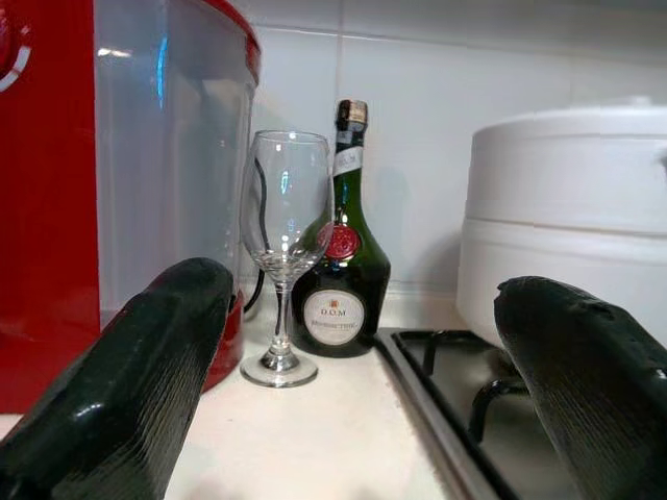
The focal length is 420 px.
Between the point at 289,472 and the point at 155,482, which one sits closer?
the point at 155,482

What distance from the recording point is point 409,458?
26.1cm

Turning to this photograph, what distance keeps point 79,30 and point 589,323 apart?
28.5 cm

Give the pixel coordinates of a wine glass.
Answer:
(279, 251)

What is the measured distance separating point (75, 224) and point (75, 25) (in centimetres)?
11.5

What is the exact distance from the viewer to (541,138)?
11.55 inches

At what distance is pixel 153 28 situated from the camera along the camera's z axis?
251 millimetres

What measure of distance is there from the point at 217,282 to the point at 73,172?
0.215m

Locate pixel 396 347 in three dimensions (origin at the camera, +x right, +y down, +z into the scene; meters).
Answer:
(0.062, 0.103, 0.416)

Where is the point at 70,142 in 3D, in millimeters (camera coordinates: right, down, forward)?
(-156, -60, 248)

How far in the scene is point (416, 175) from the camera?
494 millimetres

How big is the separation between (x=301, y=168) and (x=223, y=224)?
7.2 cm

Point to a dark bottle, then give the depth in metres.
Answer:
(339, 259), 0.385 metres

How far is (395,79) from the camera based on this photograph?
48.3cm

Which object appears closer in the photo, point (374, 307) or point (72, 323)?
point (72, 323)

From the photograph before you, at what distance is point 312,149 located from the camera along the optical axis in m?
0.322

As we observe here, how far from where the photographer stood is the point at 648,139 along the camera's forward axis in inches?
9.96

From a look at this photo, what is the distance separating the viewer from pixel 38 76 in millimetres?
238

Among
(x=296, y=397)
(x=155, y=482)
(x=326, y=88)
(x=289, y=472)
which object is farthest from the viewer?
(x=326, y=88)
